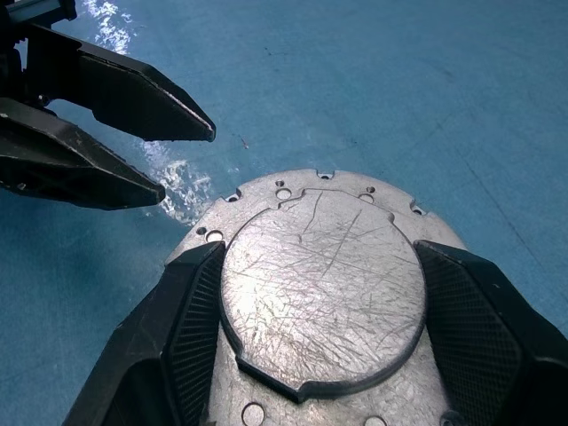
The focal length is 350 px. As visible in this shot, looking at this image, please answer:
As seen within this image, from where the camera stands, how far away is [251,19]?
26.0 cm

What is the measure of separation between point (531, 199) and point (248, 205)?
15.2 centimetres

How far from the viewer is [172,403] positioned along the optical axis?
2.52 inches

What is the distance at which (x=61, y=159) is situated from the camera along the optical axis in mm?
96

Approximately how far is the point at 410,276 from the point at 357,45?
0.654ft

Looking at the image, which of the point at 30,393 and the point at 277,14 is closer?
the point at 30,393

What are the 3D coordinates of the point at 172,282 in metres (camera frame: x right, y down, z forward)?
(-0.024, 0.015, 0.078)

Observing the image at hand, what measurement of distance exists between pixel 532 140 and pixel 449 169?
0.210 feet

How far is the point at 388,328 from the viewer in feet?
0.277

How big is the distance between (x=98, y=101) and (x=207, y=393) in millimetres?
117

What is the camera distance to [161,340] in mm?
62

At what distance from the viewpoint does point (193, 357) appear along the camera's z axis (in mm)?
71

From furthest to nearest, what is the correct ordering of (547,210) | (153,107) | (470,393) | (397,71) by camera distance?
(397,71) > (547,210) > (153,107) > (470,393)

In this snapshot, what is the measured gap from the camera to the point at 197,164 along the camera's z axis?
0.179 m

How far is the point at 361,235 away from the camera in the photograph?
10.2 centimetres

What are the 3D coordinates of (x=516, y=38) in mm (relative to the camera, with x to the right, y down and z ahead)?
(179, -133, 262)

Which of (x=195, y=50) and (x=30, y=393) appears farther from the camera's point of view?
(x=195, y=50)

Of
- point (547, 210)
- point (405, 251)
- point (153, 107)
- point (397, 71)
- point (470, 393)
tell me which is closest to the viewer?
point (470, 393)

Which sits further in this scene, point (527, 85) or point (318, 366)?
point (527, 85)

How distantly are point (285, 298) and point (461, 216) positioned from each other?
0.117 m

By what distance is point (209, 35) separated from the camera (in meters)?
0.246

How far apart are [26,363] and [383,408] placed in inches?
4.84

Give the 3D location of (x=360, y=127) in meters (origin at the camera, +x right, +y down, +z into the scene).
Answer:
(0.046, -0.049, 0.197)
